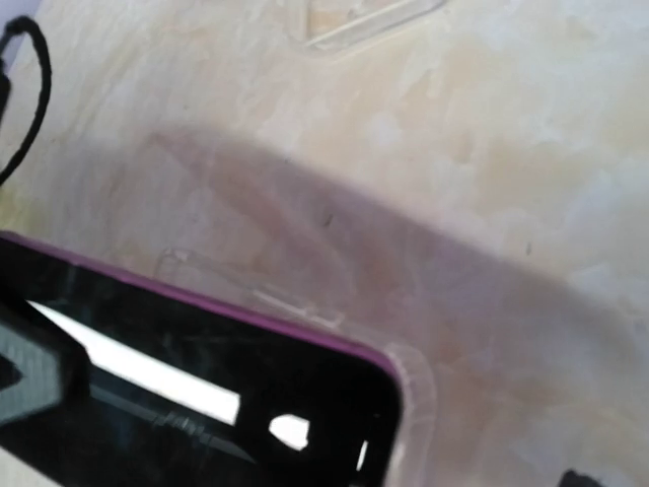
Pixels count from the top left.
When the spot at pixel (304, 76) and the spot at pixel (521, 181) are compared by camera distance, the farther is the spot at pixel (304, 76).
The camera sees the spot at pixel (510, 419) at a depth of 5.2 inches.
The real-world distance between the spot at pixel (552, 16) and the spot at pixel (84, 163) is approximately 11.7 inches.
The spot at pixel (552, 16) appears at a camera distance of 5.8 inches.
